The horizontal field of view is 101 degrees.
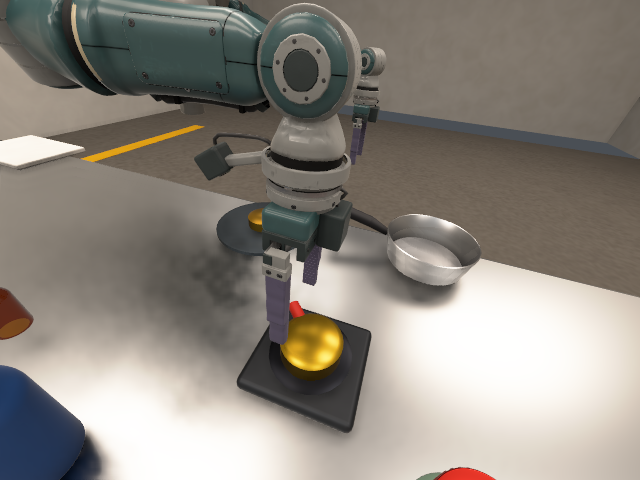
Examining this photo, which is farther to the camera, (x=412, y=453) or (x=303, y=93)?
(x=412, y=453)

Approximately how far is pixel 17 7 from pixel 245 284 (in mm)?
358

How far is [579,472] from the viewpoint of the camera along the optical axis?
0.27m

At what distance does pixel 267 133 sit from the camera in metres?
4.17

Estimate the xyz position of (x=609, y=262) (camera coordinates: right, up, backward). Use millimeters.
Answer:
(2255, -175, -2048)

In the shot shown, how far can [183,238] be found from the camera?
52.6cm

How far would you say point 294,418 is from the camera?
0.29m

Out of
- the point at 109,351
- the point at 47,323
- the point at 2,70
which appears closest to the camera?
the point at 109,351

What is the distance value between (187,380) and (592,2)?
25.723ft

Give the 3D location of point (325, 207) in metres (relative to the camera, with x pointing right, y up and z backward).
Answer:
(0.004, 0.025, -0.202)

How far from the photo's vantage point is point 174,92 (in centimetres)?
18.4

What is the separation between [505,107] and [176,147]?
21.680ft

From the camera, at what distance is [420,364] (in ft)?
1.15

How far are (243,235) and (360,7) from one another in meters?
7.21

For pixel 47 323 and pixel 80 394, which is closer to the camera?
pixel 80 394

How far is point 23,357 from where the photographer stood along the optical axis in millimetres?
318

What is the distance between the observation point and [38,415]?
20.7 centimetres

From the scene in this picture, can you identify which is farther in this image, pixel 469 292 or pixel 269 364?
pixel 469 292

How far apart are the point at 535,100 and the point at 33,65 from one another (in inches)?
303.01

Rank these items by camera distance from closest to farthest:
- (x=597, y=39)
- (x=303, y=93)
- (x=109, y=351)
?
(x=303, y=93) → (x=109, y=351) → (x=597, y=39)

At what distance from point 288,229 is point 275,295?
63 mm

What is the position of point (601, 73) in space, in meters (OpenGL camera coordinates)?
(5.387, 3.186, -5.033)

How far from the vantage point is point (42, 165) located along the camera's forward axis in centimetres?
73.9
